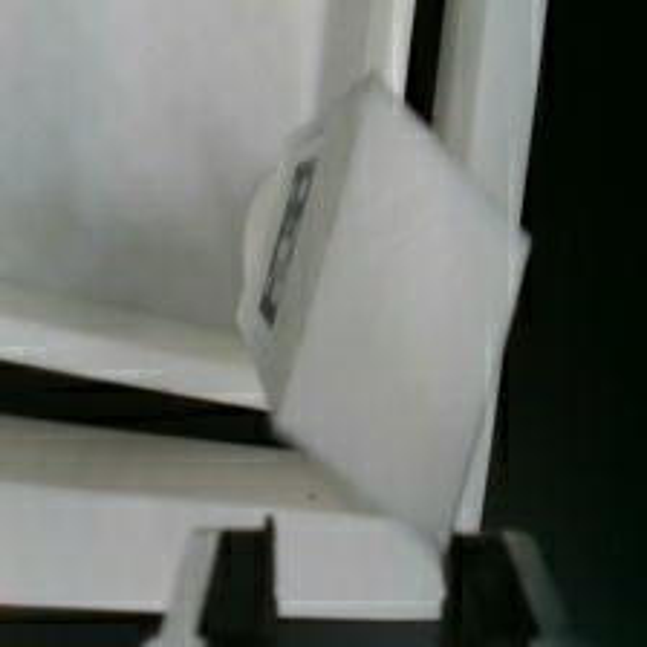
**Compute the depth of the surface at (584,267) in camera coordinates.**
It's roughly 18.8 centimetres from the lens.

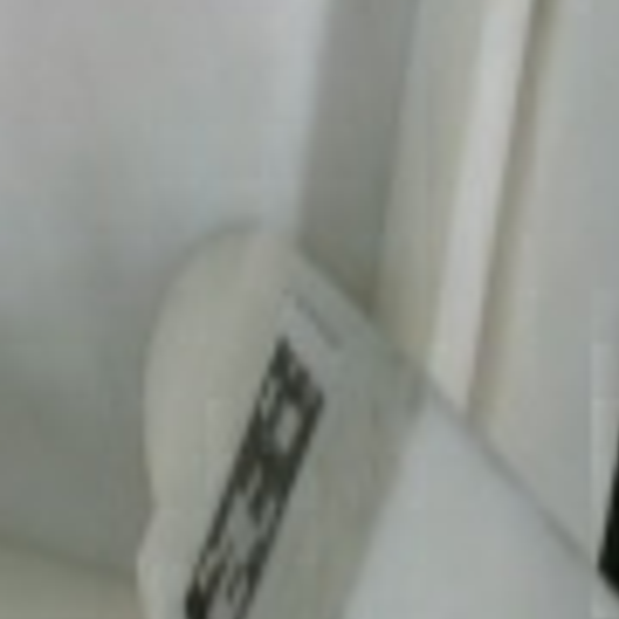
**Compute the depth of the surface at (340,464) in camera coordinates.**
It's roughly 9.7 centimetres from the lens.

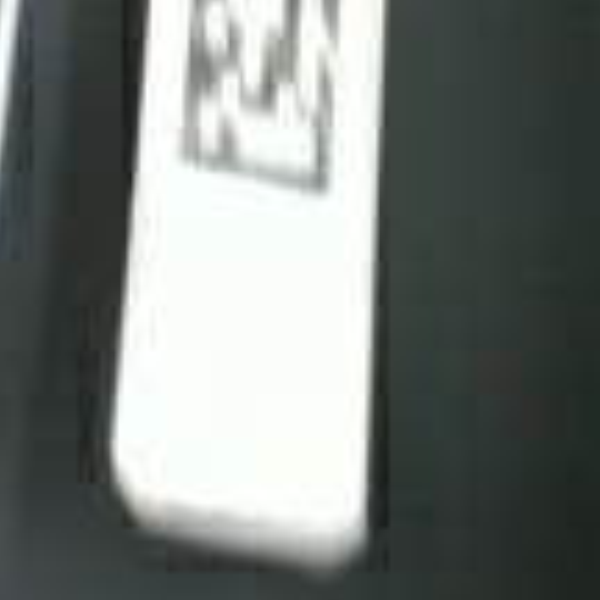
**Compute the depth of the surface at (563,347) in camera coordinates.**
It's roughly 14.1 centimetres from the lens.

